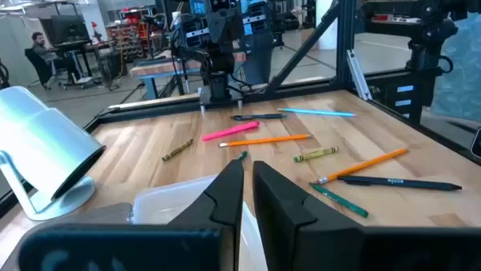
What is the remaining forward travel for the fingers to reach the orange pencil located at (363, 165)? 25.8 centimeters
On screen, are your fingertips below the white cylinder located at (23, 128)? yes
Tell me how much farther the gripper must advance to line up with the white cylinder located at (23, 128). 22.7 centimeters
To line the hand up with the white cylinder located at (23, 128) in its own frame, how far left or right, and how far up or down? 28.5 centimeters to the left; 6.1 centimeters down
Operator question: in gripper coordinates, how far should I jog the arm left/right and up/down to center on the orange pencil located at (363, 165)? 19.9 centimeters to the right; 13.3 centimeters down
